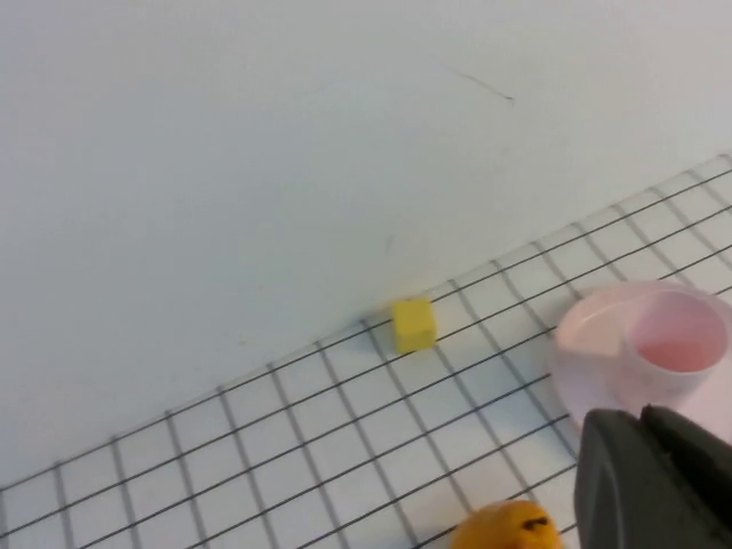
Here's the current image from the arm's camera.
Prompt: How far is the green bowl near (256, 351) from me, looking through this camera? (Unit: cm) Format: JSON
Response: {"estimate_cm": null}

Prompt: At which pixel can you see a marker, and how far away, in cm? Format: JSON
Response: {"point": null, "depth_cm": null}

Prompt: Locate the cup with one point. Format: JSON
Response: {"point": [675, 349]}

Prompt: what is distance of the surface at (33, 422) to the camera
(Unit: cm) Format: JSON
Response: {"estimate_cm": 57.7}

